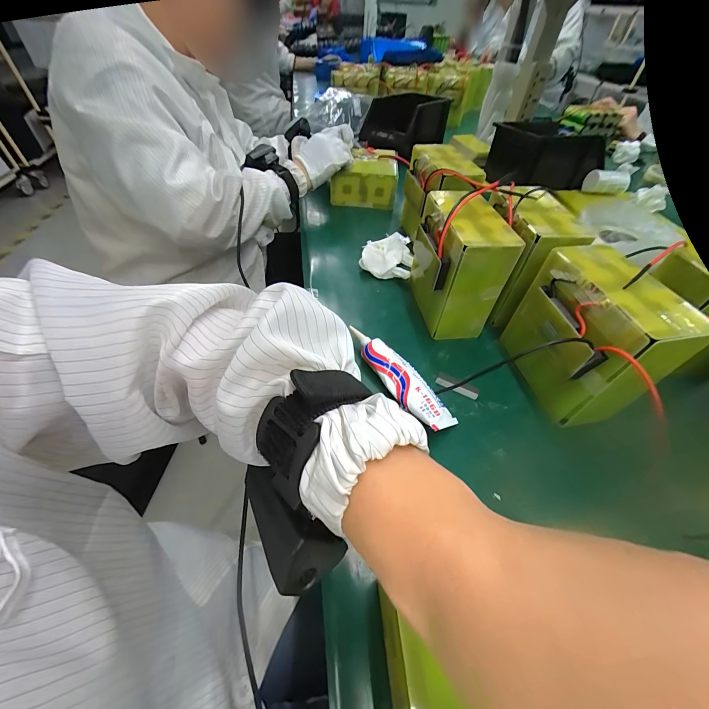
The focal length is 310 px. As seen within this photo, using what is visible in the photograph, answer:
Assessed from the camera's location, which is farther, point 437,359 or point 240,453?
point 437,359

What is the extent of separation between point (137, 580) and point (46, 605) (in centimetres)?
11.5

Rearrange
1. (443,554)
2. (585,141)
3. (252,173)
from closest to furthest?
(443,554) → (252,173) → (585,141)

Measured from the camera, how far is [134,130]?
420 mm

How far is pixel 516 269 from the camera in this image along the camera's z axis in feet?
1.306

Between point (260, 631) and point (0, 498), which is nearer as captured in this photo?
point (0, 498)

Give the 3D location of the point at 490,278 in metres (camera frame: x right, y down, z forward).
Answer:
(0.165, -0.092, 0.379)

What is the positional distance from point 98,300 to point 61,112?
478 mm

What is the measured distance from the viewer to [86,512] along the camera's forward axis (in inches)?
8.38

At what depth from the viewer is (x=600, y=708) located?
0.062 meters

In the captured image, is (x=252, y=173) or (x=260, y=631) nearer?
(x=260, y=631)

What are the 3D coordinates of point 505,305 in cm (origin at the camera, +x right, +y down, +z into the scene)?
(21.5, -7.0, 44.4)

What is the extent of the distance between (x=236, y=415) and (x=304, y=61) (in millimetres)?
2646

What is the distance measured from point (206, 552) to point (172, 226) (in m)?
0.475

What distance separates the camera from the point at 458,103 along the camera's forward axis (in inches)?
46.43

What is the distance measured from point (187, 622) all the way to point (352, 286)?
1.479 ft

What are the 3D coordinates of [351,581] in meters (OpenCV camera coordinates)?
(-0.002, 0.188, 0.260)

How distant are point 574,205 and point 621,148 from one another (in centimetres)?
40.2

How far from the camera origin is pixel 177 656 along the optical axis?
9.84 inches

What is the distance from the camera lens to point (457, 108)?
1213 millimetres

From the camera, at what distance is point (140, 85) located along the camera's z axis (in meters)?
0.411

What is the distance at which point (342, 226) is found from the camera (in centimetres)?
71.9

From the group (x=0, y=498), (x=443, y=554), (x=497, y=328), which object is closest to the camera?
(x=443, y=554)
